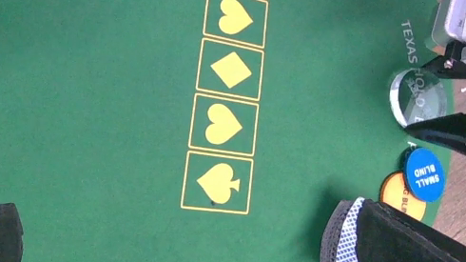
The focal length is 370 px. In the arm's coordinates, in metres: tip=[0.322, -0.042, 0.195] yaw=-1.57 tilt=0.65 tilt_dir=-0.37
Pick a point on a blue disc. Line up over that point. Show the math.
Blue disc: pixel (424, 171)
Where the gripper would land: (122, 177)
Error right in the picture: about 0.274 m
Error up in the picture: about -0.003 m
Picture right, in the arm's axes = (cos(yaw), sin(yaw)) = (cos(-1.57), sin(-1.57)) = (0.001, -1.000)
Picture up, in the arm's axes = (-sin(yaw), cos(yaw)) = (1.000, 0.001)
Move = error right * picture right + error up * picture up = 0.274 * (0.001, -1.000) + (-0.003) * (1.000, 0.001) = (-0.003, -0.274) m
Target = tip + move = (0.322, -0.042) + (-0.003, -0.274) = (0.319, -0.316) m
Length of the move = sqrt((-0.003)^2 + (-0.274)^2) = 0.274 m
Lined up before moving (within 0.02 m)? 0.274 >= 0.02, so no
